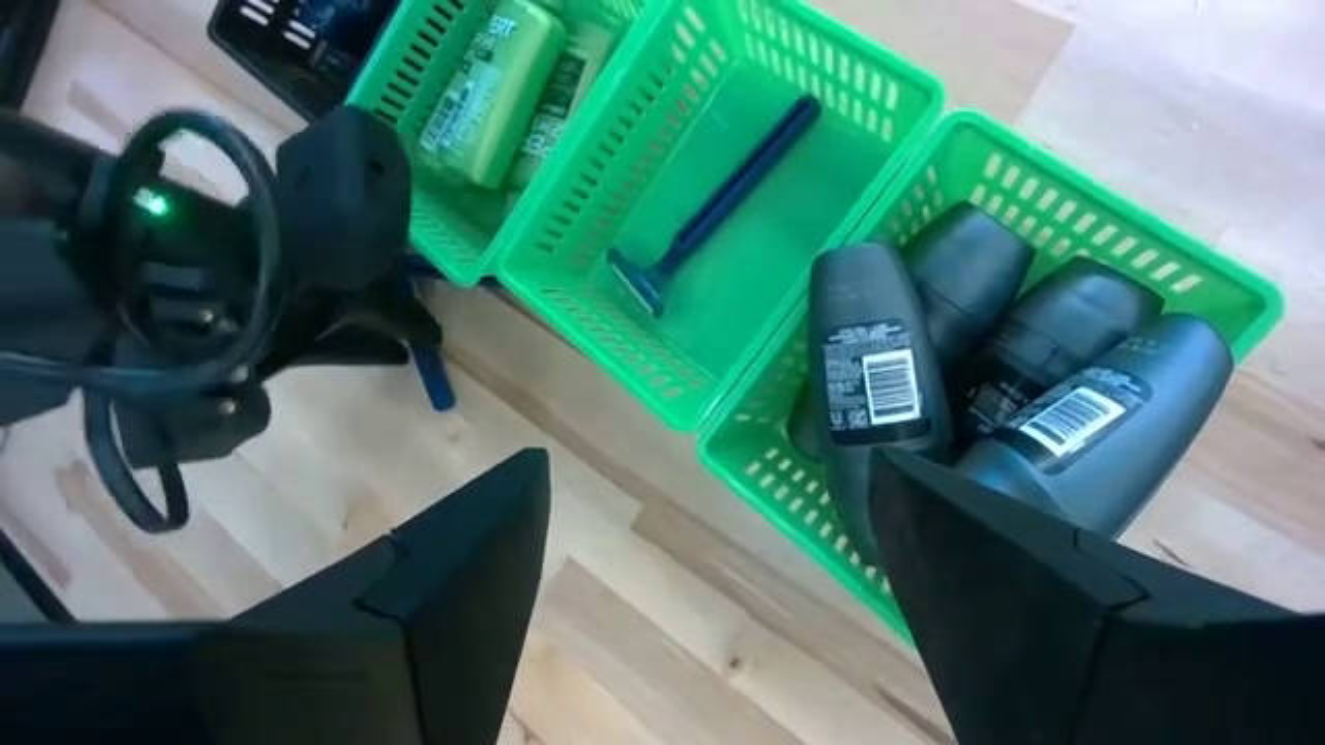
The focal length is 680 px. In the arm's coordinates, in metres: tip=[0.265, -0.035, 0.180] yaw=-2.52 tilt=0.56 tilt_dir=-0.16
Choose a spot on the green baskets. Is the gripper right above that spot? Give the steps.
Green baskets: at (704, 228)
Spot straight below the gripper: (845, 436)
Offset right in the picture ≈ -0.070 m
Offset up in the picture ≈ 0.087 m
Picture right, in the arm's axes = (cos(yaw), sin(yaw)) = (cos(-2.52), sin(-2.52)) = (-0.813, -0.582)
Picture up, in the arm's axes = (-sin(yaw), cos(yaw)) = (0.582, -0.813)
Move = offset right × picture right + offset up × picture up = -0.070 × (-0.813, -0.582) + 0.087 × (0.582, -0.813) = (0.108, -0.030) m
Goal = tip + move = (0.265, -0.035) + (0.108, -0.030) = (0.373, -0.065) m
Length of the move = √(0.108² + (-0.030)²) = 0.112 m
Lined up (within 0.02 m)? 0.112 ≥ 0.02, so no
